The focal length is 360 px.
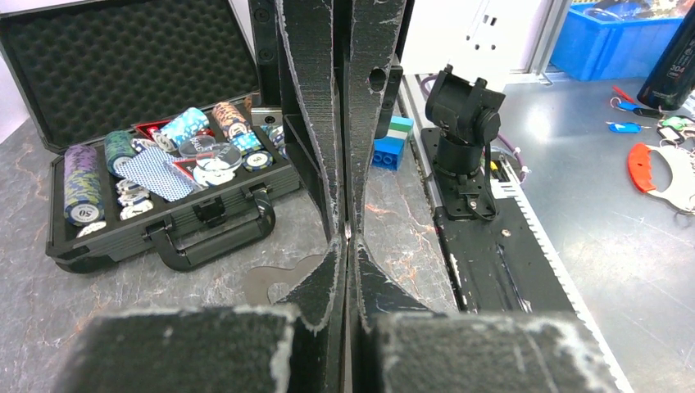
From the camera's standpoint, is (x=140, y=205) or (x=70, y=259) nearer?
(x=70, y=259)

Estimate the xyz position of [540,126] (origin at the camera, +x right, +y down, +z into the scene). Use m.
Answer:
(0.322, -0.122, 0.606)

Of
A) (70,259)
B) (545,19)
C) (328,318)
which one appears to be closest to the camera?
(328,318)

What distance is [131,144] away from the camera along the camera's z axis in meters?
0.48

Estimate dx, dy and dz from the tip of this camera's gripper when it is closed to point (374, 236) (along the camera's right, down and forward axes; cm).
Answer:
(3.0, 3.0, 30.0)

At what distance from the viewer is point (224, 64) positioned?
0.60 metres

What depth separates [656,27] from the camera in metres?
0.63

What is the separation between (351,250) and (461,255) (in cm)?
33.0

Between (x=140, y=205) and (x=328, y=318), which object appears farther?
(x=140, y=205)

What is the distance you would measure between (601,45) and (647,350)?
21.83 inches

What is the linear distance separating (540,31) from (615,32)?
123 mm

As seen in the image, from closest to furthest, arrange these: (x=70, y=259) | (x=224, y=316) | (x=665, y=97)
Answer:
(x=224, y=316), (x=70, y=259), (x=665, y=97)

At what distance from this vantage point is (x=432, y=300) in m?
0.39

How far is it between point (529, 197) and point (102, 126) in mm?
634

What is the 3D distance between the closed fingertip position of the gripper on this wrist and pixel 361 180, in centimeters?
2.7

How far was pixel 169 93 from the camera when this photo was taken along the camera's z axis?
569mm

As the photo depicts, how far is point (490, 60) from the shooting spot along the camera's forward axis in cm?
39.0

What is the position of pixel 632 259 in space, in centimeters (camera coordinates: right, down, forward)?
(33.0, 7.3, 41.5)

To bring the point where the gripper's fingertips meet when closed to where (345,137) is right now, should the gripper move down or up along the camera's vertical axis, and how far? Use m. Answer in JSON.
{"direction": "up", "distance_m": 0.044}

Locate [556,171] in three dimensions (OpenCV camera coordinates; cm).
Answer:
(30.3, -3.9, 52.4)

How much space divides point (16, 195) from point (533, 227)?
28.53 inches

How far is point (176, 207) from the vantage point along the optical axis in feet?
1.33

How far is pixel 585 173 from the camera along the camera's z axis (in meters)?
0.52

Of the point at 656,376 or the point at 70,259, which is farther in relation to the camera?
the point at 70,259

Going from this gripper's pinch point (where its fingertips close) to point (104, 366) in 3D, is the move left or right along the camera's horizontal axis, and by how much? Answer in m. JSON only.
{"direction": "left", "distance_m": 0.020}

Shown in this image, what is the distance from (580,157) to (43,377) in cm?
71.9

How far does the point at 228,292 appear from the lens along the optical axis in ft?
1.30
